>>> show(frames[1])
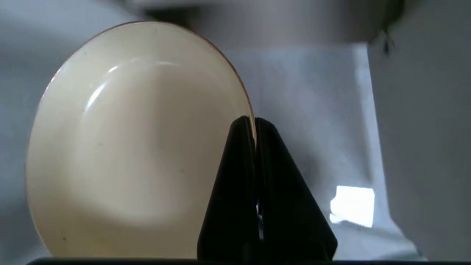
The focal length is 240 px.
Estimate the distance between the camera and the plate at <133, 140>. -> It's 161 millimeters away.
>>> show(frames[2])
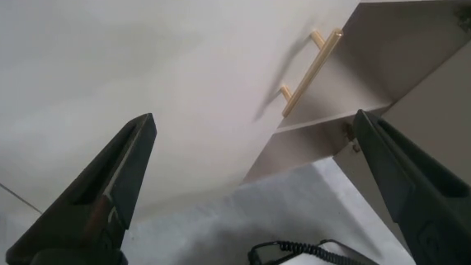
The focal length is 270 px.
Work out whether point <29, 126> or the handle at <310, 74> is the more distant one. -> I'd go with the handle at <310, 74>.
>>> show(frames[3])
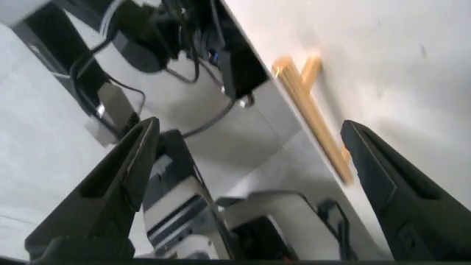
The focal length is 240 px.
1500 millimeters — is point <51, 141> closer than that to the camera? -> Yes.
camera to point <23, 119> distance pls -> 671 millimeters or so.
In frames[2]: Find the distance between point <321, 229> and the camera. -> The depth is 874 millimeters.
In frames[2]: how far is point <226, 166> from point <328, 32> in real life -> It's about 322 millimeters.
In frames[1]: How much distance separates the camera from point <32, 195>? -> Its depth is about 137 millimeters.
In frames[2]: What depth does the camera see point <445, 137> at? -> 583 millimeters from the camera.
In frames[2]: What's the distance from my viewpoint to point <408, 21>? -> That's 589 millimeters.
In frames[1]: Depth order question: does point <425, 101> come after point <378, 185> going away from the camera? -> No.
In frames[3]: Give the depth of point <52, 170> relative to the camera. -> It's roughly 776 millimeters from the lens.
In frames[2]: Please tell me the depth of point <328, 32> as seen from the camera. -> The camera is 293 millimeters from point <328, 32>.
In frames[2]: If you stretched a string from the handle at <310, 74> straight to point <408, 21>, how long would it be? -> Close to 445 millimeters.
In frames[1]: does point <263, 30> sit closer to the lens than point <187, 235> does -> No.
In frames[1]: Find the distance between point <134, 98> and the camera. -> Close to 162 millimeters.
